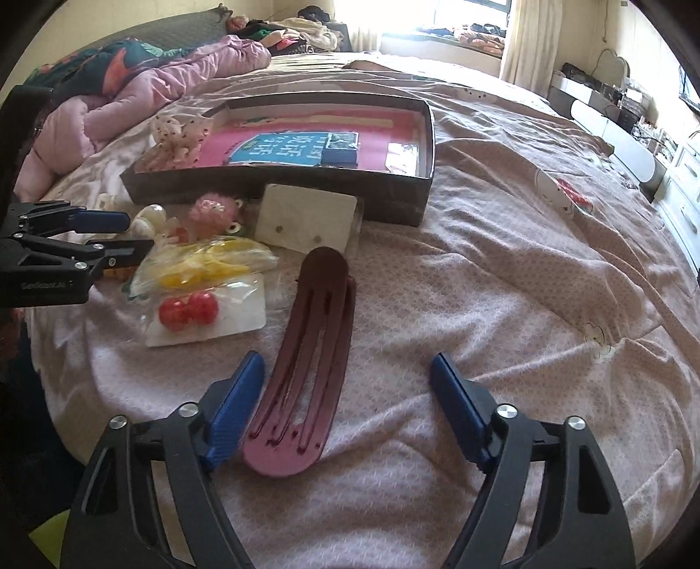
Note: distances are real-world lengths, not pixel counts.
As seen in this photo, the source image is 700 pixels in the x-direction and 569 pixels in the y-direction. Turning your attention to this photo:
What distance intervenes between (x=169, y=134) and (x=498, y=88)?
1068 millimetres

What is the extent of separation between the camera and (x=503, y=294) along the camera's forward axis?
5.37 inches

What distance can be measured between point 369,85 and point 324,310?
504 mm

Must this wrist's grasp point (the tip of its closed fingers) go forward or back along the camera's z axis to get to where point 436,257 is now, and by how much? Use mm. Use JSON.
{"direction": "forward", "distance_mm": 27}

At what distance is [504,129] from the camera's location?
0.311 meters

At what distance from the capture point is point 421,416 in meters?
0.095

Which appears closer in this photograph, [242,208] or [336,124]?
[242,208]

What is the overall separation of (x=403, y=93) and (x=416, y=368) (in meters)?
0.487

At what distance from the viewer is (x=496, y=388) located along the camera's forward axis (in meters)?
0.102

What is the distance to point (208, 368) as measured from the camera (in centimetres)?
11.2

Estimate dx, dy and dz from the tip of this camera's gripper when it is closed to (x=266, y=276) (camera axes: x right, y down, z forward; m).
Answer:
(-0.047, -0.043, 0.019)

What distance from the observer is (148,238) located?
141 mm

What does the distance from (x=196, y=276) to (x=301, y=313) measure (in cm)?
5.8

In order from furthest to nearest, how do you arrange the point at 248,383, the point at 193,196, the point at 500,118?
1. the point at 500,118
2. the point at 193,196
3. the point at 248,383

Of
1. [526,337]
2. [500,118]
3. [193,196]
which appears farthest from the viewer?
[500,118]

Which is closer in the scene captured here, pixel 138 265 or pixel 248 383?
pixel 248 383

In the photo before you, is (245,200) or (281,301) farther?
(245,200)

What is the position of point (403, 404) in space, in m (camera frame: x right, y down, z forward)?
(0.023, 0.048, 0.102)

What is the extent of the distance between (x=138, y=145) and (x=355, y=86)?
44.6 cm

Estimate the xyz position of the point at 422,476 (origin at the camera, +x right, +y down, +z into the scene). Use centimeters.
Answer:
(2.9, 7.3, 8.2)

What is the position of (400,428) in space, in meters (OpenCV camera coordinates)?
(0.020, 0.053, 0.090)

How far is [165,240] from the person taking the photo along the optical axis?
147 mm

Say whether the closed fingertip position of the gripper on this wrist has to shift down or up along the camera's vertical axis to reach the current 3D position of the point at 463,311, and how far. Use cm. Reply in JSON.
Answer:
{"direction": "up", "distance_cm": 2.4}

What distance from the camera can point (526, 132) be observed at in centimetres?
33.0

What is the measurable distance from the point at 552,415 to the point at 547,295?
2.89 inches

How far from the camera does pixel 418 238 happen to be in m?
0.167

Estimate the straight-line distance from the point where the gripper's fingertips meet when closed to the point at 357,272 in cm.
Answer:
5.0
